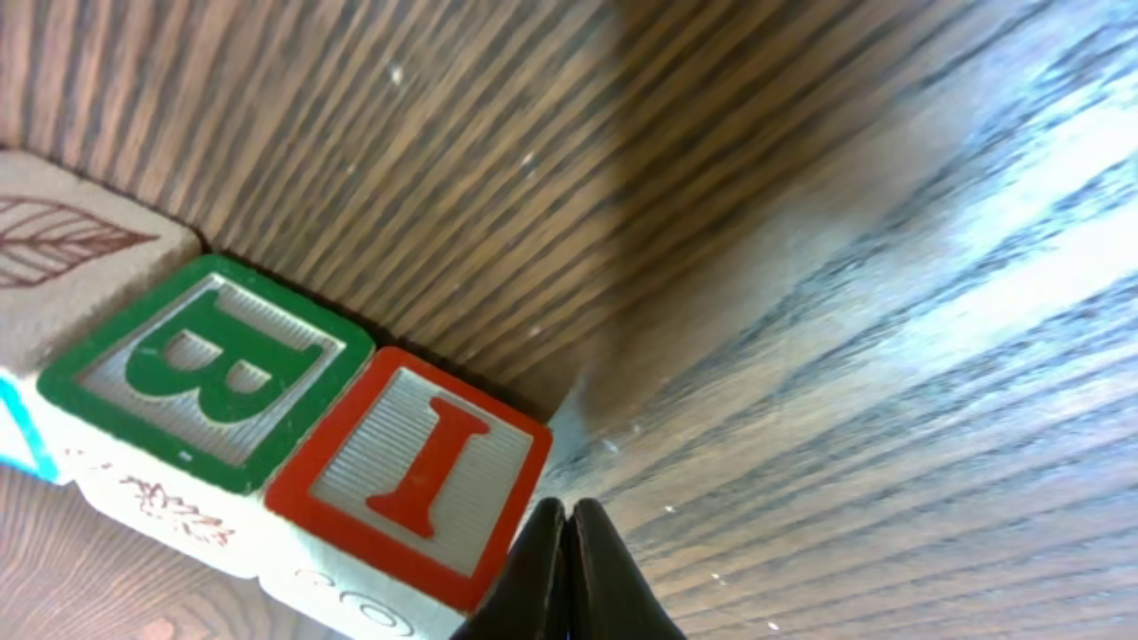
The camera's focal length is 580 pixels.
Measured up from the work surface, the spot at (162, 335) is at 1.6 cm.
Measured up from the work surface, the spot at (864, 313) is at 0.0 cm.
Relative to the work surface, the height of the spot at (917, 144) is 0.0 cm.
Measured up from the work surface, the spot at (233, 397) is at 2.0 cm.
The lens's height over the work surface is 5.8 cm.
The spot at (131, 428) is 2.9 cm above the work surface.
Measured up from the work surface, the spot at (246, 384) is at 1.7 cm.
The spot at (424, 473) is 1.8 cm above the work surface.
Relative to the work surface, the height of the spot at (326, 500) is 2.6 cm.
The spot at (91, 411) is 2.9 cm above the work surface.
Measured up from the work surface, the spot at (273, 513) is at 3.1 cm.
